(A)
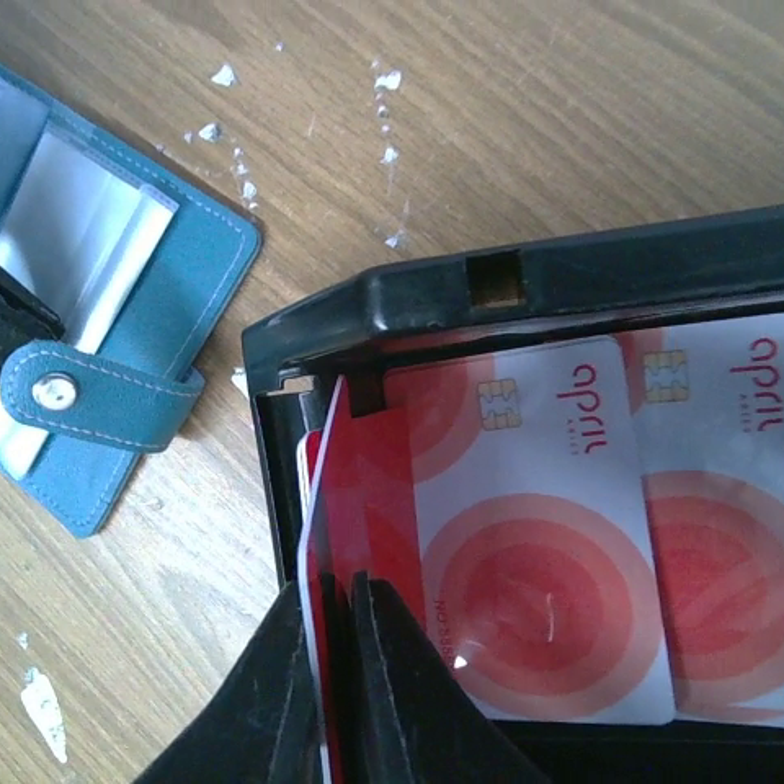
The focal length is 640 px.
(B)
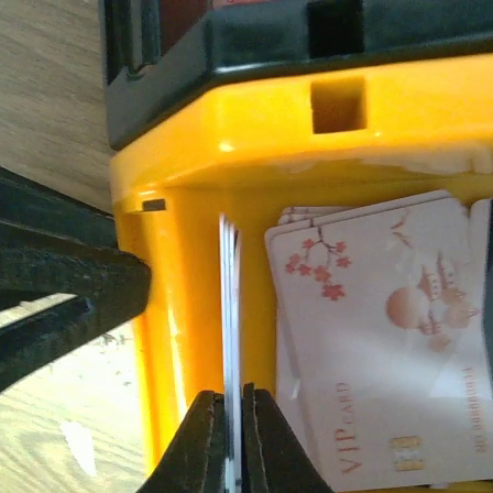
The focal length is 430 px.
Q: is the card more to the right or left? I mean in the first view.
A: right
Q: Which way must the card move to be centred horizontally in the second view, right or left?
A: left
